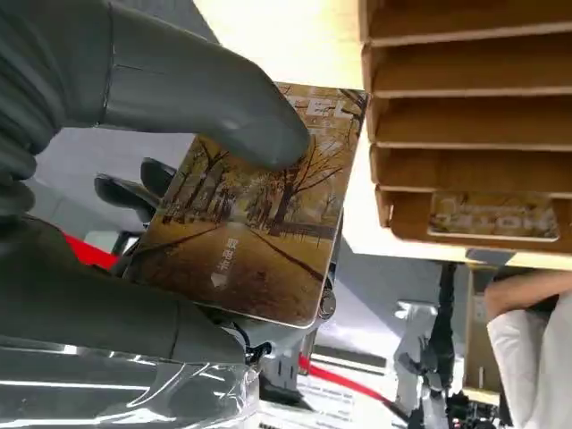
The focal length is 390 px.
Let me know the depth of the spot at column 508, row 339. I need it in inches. Around 32.0 inches.
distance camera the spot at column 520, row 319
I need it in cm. Around 81.7 centimetres.
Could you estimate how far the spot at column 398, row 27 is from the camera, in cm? Around 17.7 centimetres.
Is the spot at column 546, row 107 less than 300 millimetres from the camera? Yep.
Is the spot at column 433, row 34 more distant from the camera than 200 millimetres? Nope.
